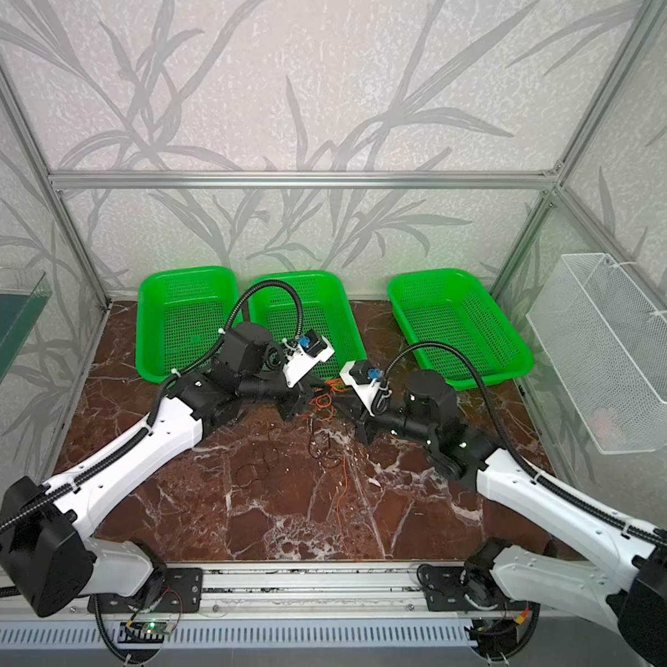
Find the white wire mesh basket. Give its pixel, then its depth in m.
(637, 390), 0.634 m
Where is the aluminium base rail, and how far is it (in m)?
(233, 591), 0.767 m
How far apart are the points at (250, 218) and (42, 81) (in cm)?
51.4
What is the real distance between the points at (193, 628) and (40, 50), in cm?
109.9
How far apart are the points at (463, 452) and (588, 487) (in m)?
0.572
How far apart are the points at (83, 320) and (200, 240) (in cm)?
41.8
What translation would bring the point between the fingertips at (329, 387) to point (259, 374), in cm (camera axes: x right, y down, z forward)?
-11.8, -3.4, -10.4
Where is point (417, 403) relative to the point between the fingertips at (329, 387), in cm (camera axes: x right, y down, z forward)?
11.4, 0.8, -12.3
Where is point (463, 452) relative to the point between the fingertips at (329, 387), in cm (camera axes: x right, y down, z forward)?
17.0, 7.1, -15.0
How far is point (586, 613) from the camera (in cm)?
51.2
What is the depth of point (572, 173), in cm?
93.8
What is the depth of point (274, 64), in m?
0.803
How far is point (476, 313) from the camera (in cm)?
115.0
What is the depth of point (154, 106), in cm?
86.0
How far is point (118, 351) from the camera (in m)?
1.116
